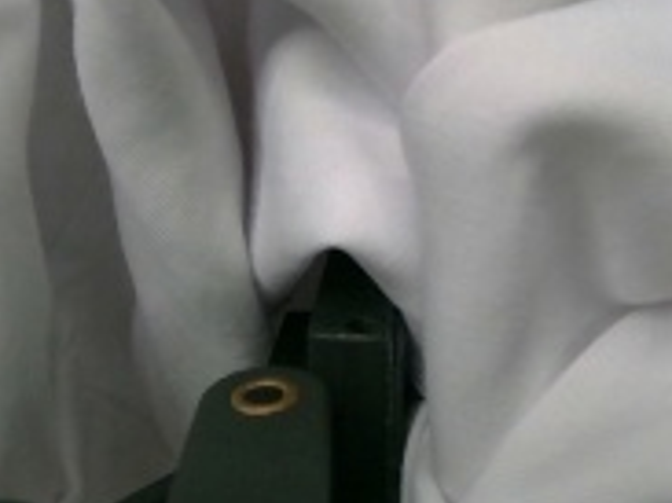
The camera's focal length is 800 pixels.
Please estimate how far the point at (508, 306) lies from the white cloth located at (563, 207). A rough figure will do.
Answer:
0.01 m.
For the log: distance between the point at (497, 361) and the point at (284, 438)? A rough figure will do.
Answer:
0.02 m.
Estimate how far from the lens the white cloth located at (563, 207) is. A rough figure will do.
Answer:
0.07 m.
